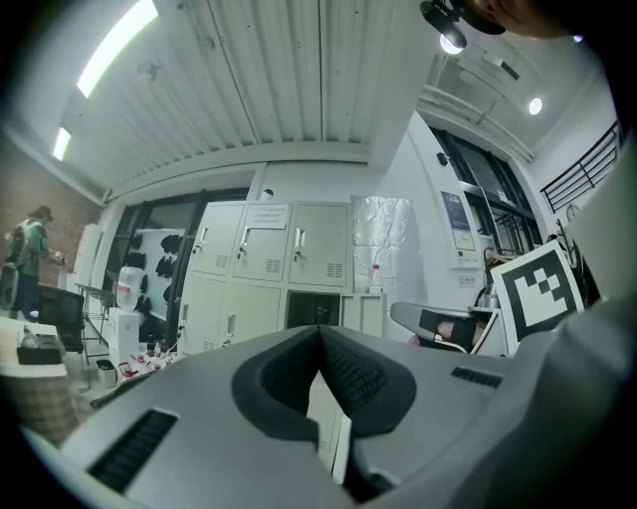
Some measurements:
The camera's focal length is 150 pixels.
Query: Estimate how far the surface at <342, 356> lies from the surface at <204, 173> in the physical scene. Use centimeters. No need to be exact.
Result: about 241 centimeters
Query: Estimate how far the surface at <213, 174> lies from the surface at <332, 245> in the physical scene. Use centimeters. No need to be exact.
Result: about 190 centimeters
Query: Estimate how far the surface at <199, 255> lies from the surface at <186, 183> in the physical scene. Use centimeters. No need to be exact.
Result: about 183 centimeters
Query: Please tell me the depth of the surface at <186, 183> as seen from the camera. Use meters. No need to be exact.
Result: about 1.65 meters
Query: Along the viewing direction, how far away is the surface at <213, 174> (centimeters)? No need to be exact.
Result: about 156 centimeters
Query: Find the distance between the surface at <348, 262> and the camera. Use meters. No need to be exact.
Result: about 0.72 meters
